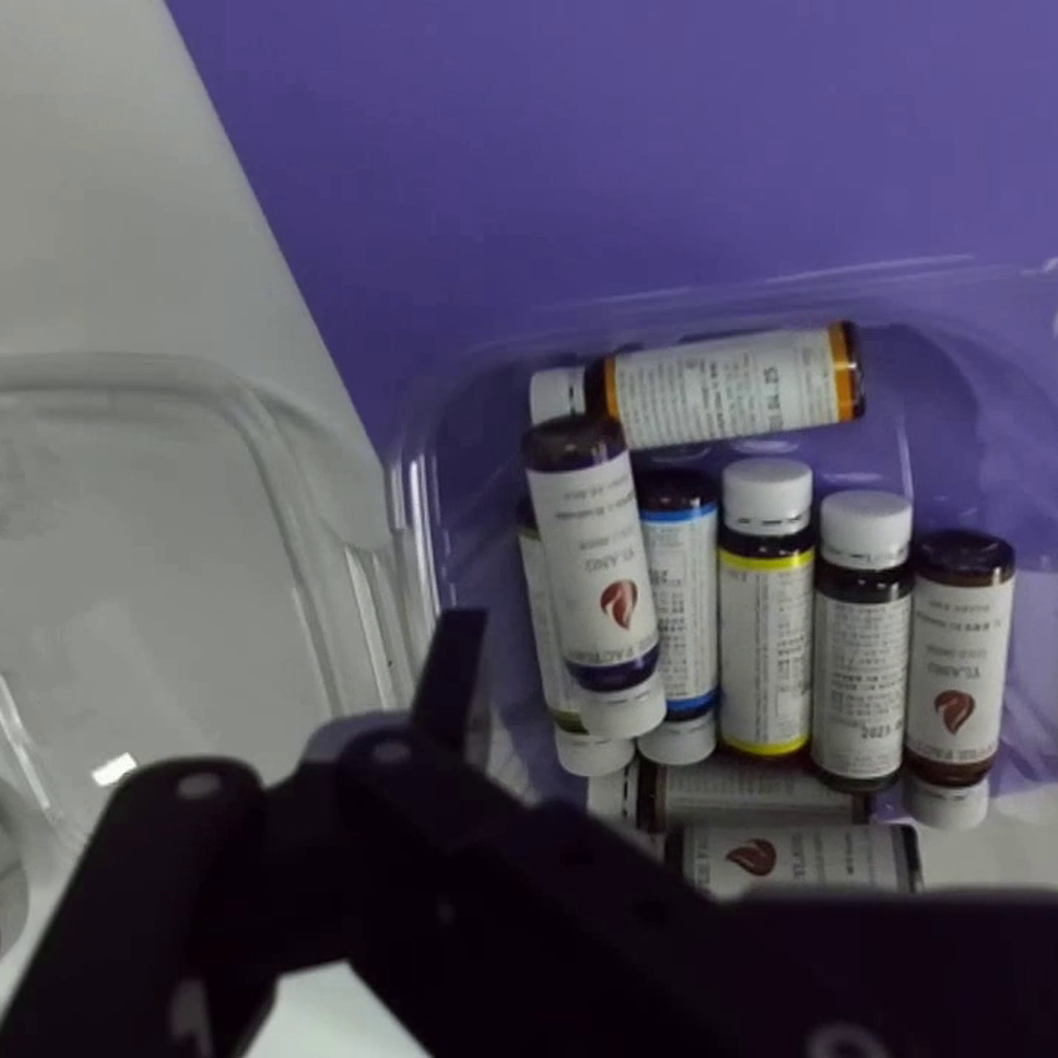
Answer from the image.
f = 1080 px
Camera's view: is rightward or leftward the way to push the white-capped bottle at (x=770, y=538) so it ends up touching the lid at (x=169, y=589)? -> leftward
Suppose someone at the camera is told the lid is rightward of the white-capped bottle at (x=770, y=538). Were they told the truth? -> no
